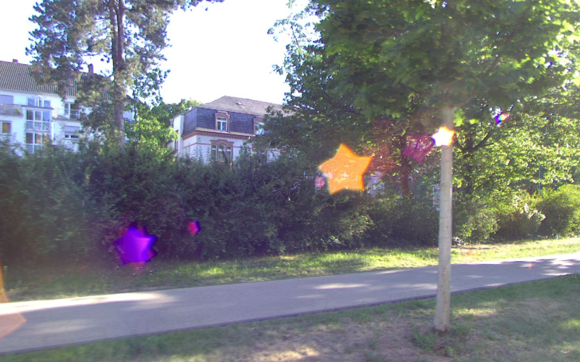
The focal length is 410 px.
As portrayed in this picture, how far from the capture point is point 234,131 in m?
54.1

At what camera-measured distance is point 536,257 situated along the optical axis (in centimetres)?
1242

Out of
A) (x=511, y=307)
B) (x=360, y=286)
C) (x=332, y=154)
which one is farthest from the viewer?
(x=332, y=154)

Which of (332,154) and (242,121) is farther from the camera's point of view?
(242,121)

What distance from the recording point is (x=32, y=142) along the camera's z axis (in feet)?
138

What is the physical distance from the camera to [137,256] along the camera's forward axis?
741cm

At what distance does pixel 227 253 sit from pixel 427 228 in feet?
22.0

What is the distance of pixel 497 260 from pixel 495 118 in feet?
29.0

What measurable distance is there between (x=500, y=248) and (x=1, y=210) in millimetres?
14101

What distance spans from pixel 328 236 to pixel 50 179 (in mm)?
6396

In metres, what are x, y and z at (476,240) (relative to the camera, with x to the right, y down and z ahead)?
(6.17, 1.93, 14.14)

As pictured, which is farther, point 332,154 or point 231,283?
point 332,154

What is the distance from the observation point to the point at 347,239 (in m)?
10.4

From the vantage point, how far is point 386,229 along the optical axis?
1168 centimetres

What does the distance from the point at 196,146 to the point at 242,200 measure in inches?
1697

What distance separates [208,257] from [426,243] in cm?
732

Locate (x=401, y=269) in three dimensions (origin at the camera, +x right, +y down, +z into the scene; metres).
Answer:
(2.53, 1.97, 9.60)

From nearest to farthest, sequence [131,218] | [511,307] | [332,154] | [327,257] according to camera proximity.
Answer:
[511,307], [131,218], [327,257], [332,154]

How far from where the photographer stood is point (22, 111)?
4189 cm

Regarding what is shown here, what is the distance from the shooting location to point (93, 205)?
7.31 m

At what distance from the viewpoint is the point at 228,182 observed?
29.8 feet

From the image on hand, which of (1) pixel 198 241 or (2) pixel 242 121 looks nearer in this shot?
(1) pixel 198 241

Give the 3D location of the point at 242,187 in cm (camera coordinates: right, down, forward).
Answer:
(-116, 14, 979)
